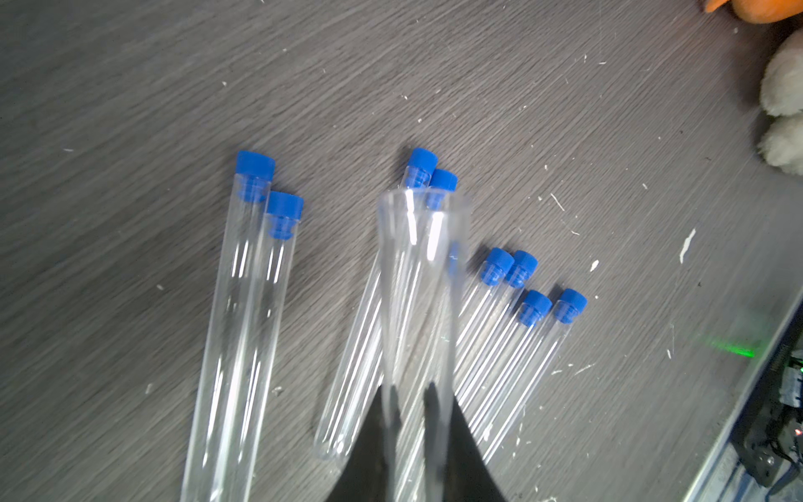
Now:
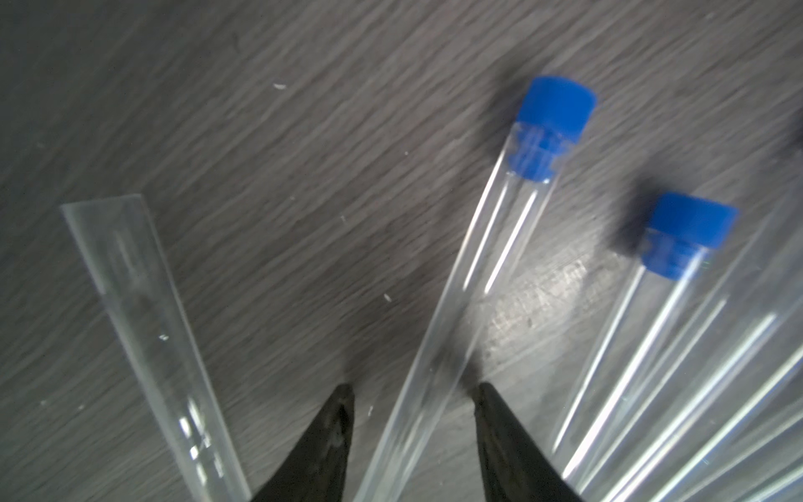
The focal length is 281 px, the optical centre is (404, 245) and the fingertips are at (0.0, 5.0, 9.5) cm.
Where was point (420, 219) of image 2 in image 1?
[183, 230]
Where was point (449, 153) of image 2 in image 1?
[200, 188]
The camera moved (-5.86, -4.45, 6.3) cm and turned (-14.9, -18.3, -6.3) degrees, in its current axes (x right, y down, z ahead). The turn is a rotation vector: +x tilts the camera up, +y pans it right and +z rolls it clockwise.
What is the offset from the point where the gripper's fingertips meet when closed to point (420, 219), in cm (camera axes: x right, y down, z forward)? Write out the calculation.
Match in image 1: (183, 230)
Lens distortion: small
Without the rotation = (183, 230) rotated by (14.9, 18.3, 6.3) degrees = (301, 145)
Disparity in x = 301 - 420 = -119 px
Pixels from centre = 301 - 404 = -103 px
Depth = (focal length * move right - pixels from centre * move ahead) / disparity = (281 * (-5.86) - (-103) * 6.3) / (-119) = (-1646.66 - (-648.9)) / (-119) = -997.76 / (-119) = 8.4 cm
Right of the camera = (x - centre x) * depth / focal length = (420 - 404) * 8.4 / 281 = 0.5 cm
Down from the camera = (y - centre y) * depth / focal length = (219 - 245) * 8.4 / 281 = -0.8 cm
Offset = (right, down, depth) - fingertips = (0.5, -0.8, 8.4) - (0.0, 5.0, 9.5) = (0.5, -5.8, -1.1) cm
Between the fingers? no
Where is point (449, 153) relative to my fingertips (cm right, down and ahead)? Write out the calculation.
Match in image 1: (200, 188)
Lens distortion: small
Without the rotation = (200, 188) rotated by (14.9, 18.3, 6.3) degrees = (313, 105)
Disparity in x = 313 - 449 = -136 px
Pixels from centre = 313 - 404 = -91 px
Depth = (focal length * move right - pixels from centre * move ahead) / disparity = (281 * (-5.86) - (-91) * 6.3) / (-136) = (-1646.66 - (-573.3)) / (-136) = -1073.36 / (-136) = 7.9 cm
Right of the camera: about 1.3 cm
Down from the camera: about -2.4 cm
Offset = (right, down, depth) - fingertips = (1.3, -2.4, 7.9) - (0.0, 5.0, 9.5) = (1.3, -7.4, -1.6) cm
Between the fingers? no
